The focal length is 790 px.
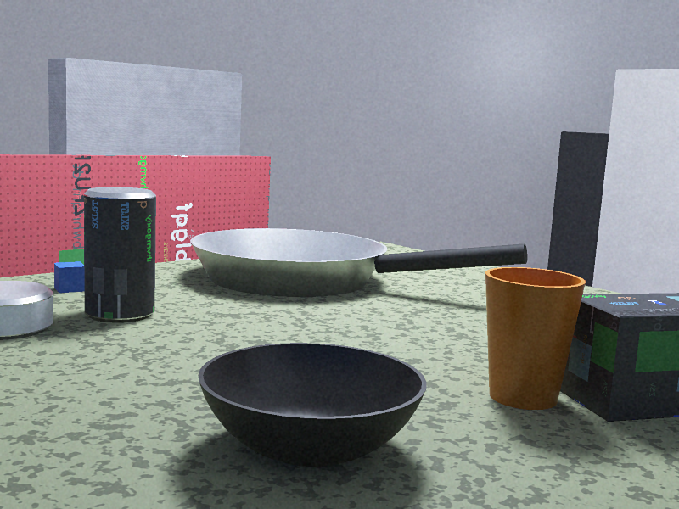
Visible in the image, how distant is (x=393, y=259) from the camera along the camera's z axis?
2.992 feet

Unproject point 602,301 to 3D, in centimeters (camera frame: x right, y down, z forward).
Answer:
(19.5, 3.5, 58.9)

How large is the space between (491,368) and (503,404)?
0.090 feet

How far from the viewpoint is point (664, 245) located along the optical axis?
2.364 m

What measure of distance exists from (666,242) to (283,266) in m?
1.824

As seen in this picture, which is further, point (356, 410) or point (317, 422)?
point (356, 410)

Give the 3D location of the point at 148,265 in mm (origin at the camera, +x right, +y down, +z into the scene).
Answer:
(-181, 11, 752)

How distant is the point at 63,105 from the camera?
88.66 inches

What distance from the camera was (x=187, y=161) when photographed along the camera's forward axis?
1.415 metres

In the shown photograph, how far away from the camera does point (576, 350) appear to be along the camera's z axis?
59.5 centimetres

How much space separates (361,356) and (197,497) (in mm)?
164

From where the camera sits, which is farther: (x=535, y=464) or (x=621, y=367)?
(x=621, y=367)

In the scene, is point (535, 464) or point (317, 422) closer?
point (317, 422)

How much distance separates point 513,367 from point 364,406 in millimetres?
119

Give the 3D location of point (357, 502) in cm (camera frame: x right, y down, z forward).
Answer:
(1.0, 13.3, 42.4)

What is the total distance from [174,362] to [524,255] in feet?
1.328

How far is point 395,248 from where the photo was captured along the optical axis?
1.245 metres

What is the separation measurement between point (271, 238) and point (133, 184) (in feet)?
1.280

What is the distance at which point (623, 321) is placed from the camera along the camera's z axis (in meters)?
0.546

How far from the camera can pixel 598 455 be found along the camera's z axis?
1.641ft

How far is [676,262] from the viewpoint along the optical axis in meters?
2.344

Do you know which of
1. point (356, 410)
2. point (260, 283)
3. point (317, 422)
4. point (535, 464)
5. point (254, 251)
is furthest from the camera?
point (254, 251)

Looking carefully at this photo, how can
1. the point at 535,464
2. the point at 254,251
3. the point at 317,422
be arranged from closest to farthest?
the point at 317,422, the point at 535,464, the point at 254,251
